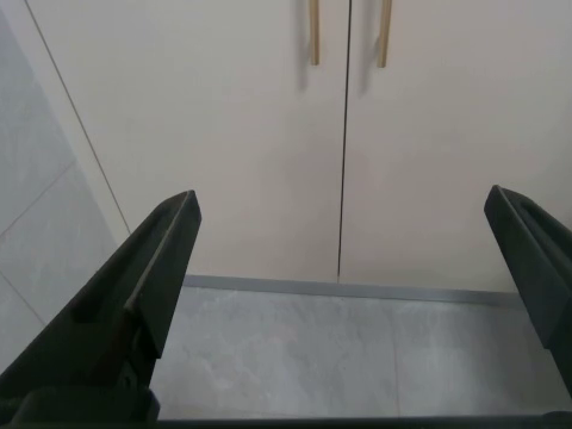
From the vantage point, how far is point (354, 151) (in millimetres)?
598

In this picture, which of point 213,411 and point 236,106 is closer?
point 236,106

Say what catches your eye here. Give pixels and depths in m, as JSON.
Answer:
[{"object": "cabinet doors", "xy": [346, 107], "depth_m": 0.551}]

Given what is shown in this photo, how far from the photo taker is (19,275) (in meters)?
0.565

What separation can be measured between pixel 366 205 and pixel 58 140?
502 millimetres

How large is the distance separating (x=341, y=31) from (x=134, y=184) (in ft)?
1.411

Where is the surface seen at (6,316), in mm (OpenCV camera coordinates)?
(-373, 137, 545)

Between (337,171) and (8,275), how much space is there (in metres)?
0.488

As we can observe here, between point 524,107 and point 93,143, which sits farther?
point 93,143

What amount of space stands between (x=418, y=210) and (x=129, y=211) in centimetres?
52.4

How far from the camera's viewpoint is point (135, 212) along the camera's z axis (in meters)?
0.740

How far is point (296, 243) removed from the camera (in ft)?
2.473

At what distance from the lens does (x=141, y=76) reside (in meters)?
0.557

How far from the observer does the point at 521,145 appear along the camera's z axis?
54.9 cm

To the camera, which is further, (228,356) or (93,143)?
(228,356)

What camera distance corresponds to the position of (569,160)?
0.552 m

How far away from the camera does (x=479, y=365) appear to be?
777 mm

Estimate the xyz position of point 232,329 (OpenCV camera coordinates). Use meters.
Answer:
(-0.117, 0.260, 0.888)
